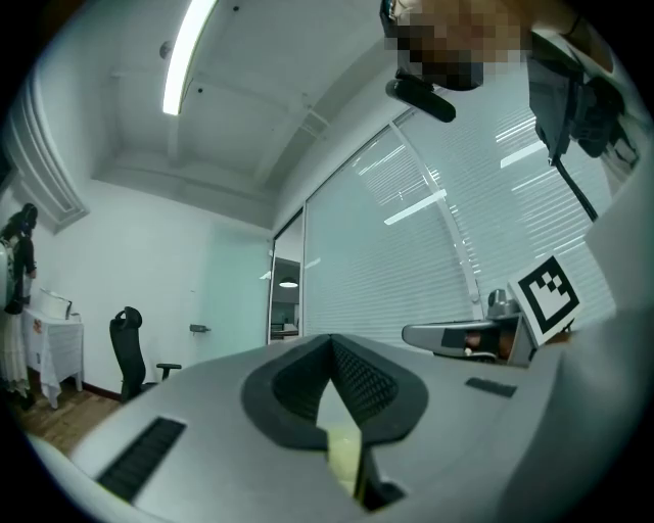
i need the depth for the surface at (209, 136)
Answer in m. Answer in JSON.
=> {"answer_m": 1.56}
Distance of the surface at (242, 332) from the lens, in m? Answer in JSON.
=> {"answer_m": 1.64}
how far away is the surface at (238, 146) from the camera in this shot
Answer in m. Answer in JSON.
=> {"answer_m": 1.86}
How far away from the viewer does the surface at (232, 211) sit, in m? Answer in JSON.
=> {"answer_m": 2.04}
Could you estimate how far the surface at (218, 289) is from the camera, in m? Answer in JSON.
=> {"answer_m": 1.61}
